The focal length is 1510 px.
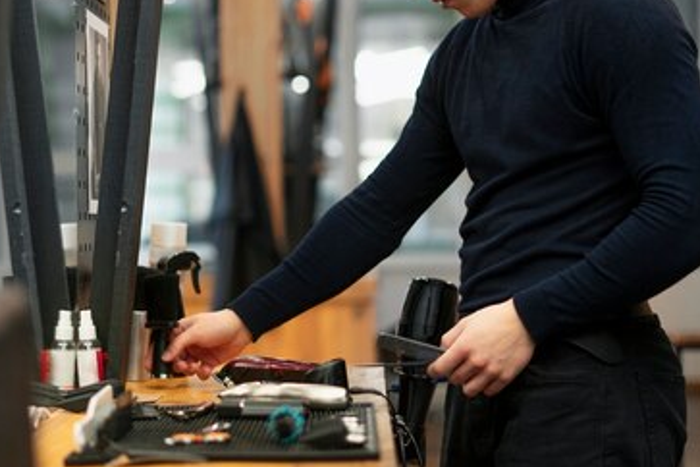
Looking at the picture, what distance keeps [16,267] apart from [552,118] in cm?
78

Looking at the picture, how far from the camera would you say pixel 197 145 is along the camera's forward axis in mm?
10308

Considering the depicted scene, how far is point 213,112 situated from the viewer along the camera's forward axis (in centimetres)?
684

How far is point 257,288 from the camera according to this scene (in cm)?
212

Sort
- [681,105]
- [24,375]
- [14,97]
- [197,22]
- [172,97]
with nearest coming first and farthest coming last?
[24,375] → [681,105] → [14,97] → [197,22] → [172,97]

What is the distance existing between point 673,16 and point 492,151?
11.1 inches

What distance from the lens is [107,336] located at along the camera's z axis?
2105mm

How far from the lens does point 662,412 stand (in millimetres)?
1855

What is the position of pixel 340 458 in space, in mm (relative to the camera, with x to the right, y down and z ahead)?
(-9, 205, 1392)

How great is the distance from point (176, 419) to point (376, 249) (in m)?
0.62

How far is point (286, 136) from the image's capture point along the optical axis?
7029 millimetres

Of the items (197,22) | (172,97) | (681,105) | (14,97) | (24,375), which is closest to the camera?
(24,375)

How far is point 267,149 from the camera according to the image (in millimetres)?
6487

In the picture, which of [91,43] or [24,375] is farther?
[91,43]

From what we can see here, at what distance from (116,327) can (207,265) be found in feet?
18.9

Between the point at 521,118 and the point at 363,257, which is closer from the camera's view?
the point at 521,118

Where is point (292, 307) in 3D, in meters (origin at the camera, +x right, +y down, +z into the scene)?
(-0.08, 0.10, 2.13)

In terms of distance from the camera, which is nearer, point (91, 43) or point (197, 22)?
point (91, 43)

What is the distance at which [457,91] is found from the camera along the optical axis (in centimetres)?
201

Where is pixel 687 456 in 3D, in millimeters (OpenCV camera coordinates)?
(1452, 957, 6612)

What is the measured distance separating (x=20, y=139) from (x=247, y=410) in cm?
62

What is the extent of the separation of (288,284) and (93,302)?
28 cm

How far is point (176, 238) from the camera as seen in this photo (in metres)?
2.47
